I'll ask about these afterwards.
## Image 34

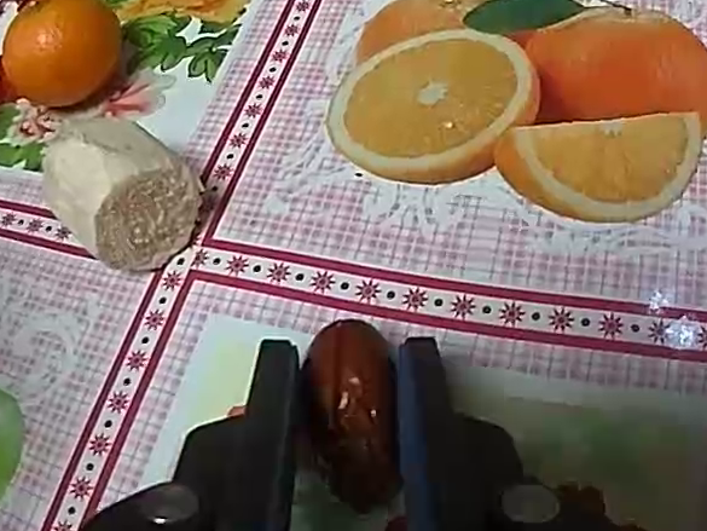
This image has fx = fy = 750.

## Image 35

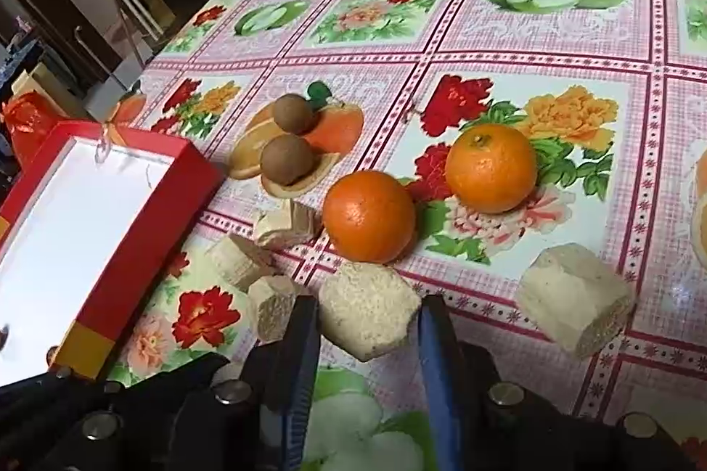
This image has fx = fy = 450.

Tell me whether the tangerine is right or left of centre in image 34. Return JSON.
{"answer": "left"}

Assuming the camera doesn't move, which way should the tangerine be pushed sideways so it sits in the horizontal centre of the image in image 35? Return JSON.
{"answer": "left"}

